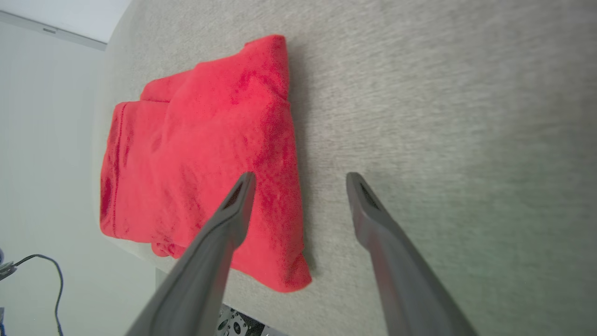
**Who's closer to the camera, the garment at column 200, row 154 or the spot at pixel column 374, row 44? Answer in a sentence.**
The spot at pixel column 374, row 44 sits closer.

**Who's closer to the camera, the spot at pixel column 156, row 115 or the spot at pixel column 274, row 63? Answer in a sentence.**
The spot at pixel column 274, row 63 sits closer.

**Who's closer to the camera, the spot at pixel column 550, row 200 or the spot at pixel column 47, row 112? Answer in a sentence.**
The spot at pixel column 550, row 200 sits closer.

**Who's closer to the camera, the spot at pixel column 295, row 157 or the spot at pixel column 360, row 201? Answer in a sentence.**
The spot at pixel column 360, row 201 sits closer.

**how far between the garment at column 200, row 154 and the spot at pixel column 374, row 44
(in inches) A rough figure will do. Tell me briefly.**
Estimated: 4 in.

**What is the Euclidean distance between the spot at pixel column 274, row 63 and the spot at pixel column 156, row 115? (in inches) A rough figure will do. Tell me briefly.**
Around 5 in, point to point.

